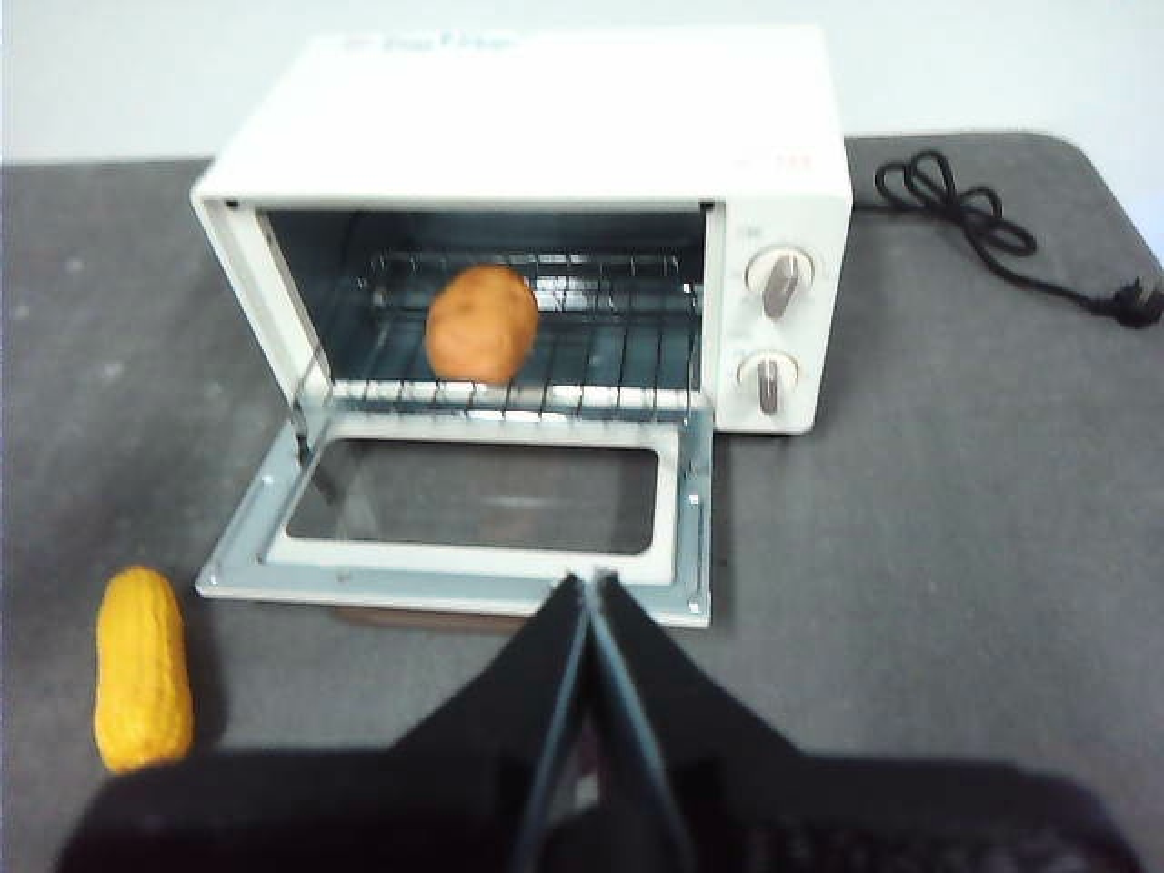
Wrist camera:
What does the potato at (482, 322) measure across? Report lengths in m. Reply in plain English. A gripper closing on the potato at (482, 322) needs an opening of about 0.068m.
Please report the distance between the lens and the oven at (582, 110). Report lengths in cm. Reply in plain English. Looking through the camera, the oven at (582, 110) is about 49.2cm away.
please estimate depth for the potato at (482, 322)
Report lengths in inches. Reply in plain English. In camera coordinates, the potato at (482, 322) has a depth of 19.3in.
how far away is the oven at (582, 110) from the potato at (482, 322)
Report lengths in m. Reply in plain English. The distance separating the potato at (482, 322) and the oven at (582, 110) is roughly 0.141m.
